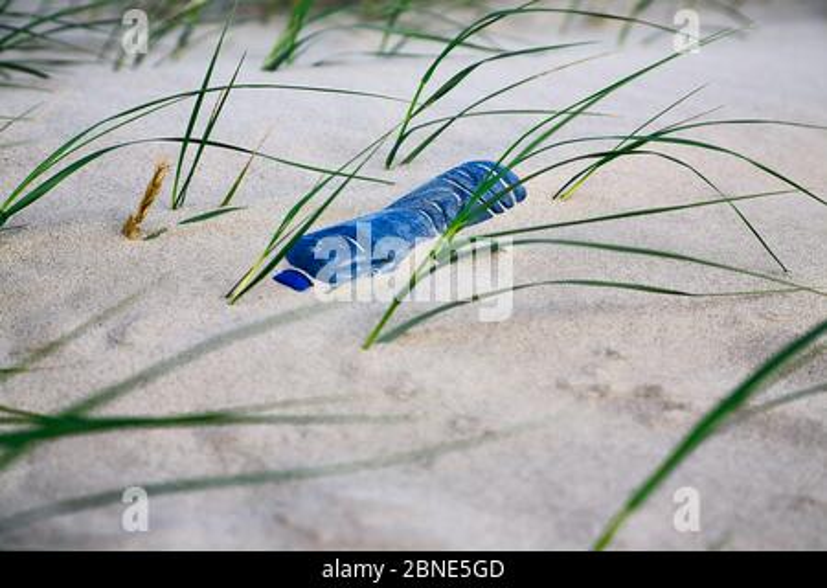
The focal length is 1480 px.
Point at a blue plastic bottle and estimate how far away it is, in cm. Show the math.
Pixel: (397, 226)
Endpoints: (276, 280), (515, 175)
Apparent size = √((515 - 276)² + (280 - 175)²) = 261 px
Actual size ≈ 21.4 cm
Depth = focal length · actual size / apparent size = 1480 · 21.4 / 261 = 121.3 cm
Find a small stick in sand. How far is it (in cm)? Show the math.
Pixel: (146, 203)
Endpoints: (127, 237), (166, 162)
Apparent size = √((166 - 127)² + (237 - 162)²) = 85 px
Actual size ≈ 6.9 cm
Depth = focal length · actual size / apparent size = 1480 · 6.9 / 85 = 120.1 cm
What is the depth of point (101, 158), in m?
1.36
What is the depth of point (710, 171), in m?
1.38
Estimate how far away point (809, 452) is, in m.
1.00
